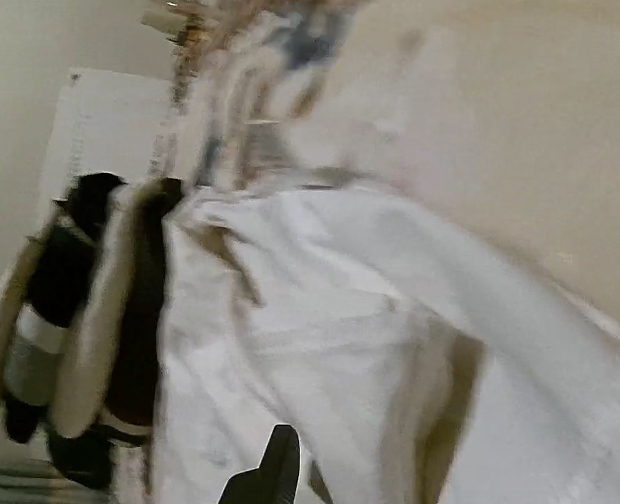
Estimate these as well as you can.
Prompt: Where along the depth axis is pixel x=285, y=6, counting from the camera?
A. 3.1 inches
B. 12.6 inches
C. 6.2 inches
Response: B

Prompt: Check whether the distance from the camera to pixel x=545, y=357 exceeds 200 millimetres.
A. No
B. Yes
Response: A

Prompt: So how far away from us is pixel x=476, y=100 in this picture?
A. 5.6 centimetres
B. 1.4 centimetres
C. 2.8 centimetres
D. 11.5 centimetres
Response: D

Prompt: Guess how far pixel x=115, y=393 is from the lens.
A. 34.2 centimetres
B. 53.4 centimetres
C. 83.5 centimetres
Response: B

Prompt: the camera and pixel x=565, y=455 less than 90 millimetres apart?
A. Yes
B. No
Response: A

